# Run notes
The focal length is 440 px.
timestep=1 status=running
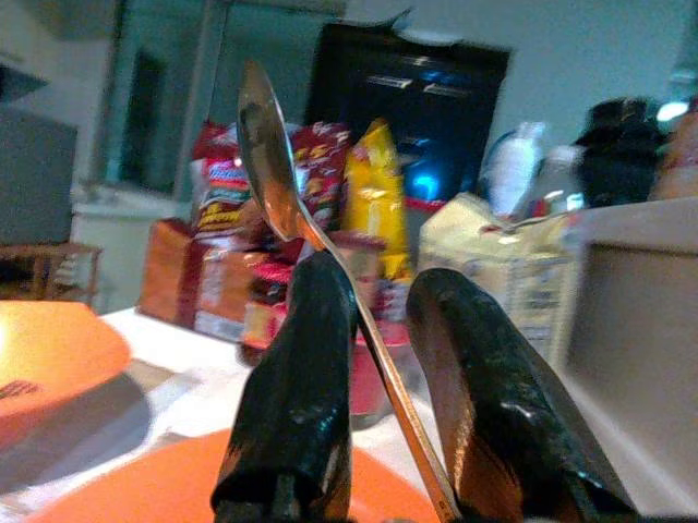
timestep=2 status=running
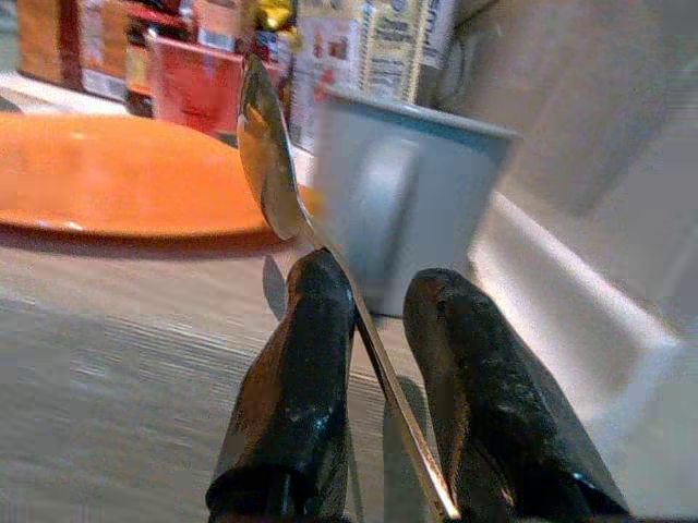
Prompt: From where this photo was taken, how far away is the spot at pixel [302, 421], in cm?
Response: 5.9

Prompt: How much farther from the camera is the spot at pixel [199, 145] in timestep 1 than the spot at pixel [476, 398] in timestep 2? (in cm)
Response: 45.7

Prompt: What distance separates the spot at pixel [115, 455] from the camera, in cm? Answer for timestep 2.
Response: 15.0

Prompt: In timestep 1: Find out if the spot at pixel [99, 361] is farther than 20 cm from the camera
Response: yes

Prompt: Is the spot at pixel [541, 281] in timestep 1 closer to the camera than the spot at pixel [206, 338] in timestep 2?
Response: no

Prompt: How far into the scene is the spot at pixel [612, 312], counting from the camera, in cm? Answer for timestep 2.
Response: 15.9

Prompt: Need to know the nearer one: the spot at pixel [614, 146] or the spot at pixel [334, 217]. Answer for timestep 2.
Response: spot at pixel [334, 217]

